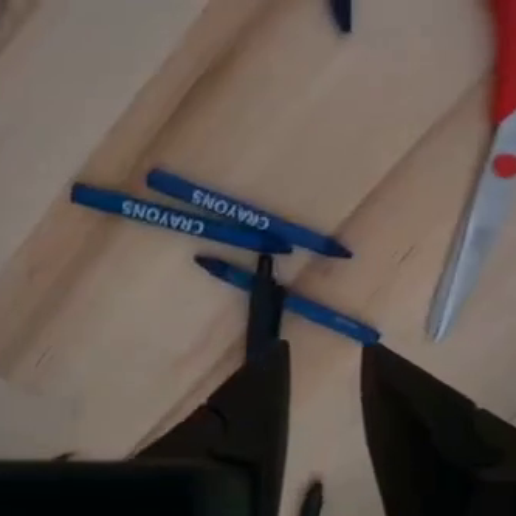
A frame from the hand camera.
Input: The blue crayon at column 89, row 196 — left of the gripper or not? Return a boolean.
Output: True
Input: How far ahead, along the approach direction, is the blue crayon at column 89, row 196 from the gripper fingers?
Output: About 0.093 m
